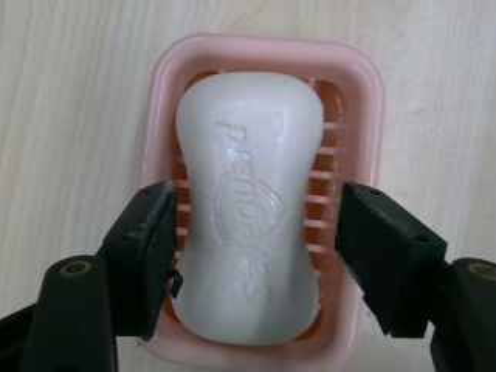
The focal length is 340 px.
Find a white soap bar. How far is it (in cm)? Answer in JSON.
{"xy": [248, 112], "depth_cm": 8.5}
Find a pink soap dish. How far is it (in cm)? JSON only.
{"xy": [329, 65], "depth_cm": 12.1}
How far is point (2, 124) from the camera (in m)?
0.16
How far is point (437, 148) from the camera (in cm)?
14.6
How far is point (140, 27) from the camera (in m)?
0.16
